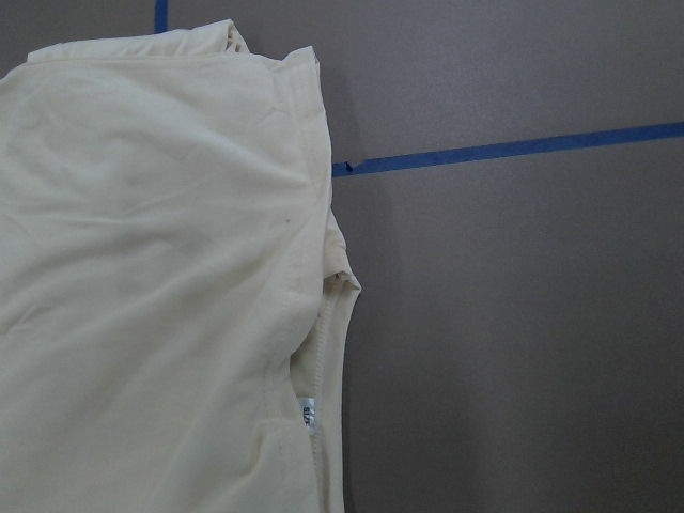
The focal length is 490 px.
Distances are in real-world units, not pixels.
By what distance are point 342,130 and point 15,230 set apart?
0.224 meters

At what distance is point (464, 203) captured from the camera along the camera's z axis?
1.012 feet

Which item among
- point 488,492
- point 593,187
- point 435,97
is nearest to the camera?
point 488,492

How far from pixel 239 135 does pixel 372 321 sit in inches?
5.95

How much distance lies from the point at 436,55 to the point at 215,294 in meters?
0.221

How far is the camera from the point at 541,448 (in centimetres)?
26.2

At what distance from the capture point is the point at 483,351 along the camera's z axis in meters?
0.280

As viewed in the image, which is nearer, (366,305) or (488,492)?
(488,492)

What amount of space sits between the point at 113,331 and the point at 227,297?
69 millimetres

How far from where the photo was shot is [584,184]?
12.07 inches

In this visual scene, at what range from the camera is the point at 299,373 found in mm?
284

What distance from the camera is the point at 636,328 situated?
0.911 feet

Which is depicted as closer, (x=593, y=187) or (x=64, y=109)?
(x=593, y=187)

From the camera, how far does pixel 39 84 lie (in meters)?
0.339

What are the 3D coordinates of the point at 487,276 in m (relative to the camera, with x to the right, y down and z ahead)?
(0.086, 0.013, 0.293)

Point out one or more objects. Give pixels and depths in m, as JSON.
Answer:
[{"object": "collar", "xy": [320, 352], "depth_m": 0.286}]

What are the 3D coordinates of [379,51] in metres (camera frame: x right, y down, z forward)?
(0.026, -0.143, 0.349)

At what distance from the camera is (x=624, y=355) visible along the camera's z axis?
0.899 ft
